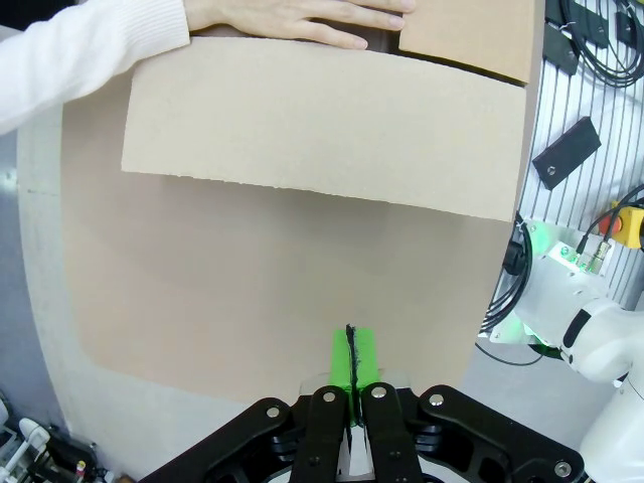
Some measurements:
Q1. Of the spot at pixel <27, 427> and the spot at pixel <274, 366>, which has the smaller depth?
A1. The spot at pixel <274, 366>.

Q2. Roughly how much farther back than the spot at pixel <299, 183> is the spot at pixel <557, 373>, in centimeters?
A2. Approximately 102.3 cm.

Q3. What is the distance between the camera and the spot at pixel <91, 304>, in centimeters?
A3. Approximately 46.6 cm.

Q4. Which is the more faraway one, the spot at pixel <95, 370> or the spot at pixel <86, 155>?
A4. The spot at pixel <95, 370>.

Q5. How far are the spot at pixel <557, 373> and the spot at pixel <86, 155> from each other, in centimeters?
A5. Approximately 177.8 cm.

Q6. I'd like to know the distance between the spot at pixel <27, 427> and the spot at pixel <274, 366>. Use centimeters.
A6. Approximately 260.4 cm.

